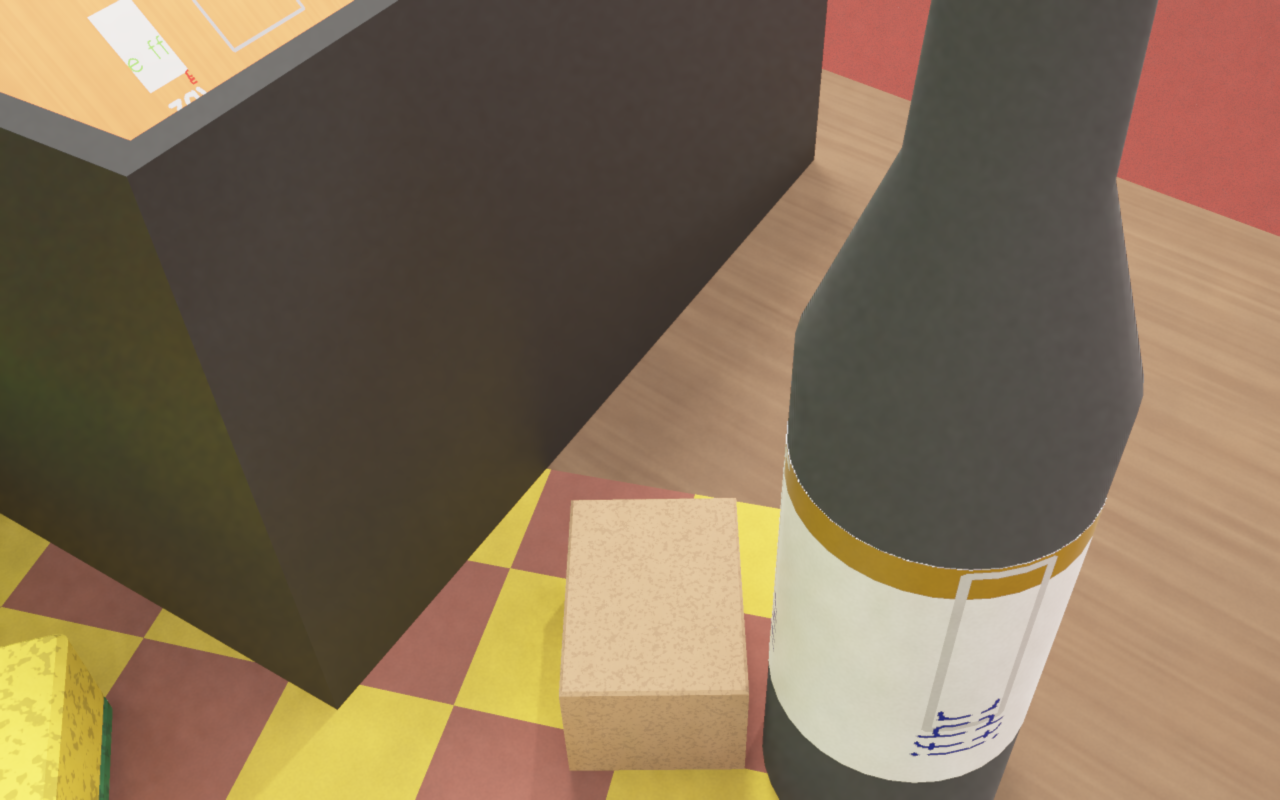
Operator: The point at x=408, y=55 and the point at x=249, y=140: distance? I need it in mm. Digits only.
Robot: 46
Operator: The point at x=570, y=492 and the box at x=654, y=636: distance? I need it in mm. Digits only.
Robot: 91
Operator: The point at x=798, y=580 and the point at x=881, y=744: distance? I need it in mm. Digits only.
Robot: 43
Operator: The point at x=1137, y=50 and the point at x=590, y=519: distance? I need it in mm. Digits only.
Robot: 194
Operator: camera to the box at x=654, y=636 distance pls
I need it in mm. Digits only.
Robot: 290
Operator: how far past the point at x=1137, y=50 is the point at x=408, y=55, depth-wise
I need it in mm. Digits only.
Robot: 95
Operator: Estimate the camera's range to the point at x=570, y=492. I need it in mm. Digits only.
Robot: 372
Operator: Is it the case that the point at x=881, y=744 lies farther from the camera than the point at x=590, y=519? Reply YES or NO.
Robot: NO
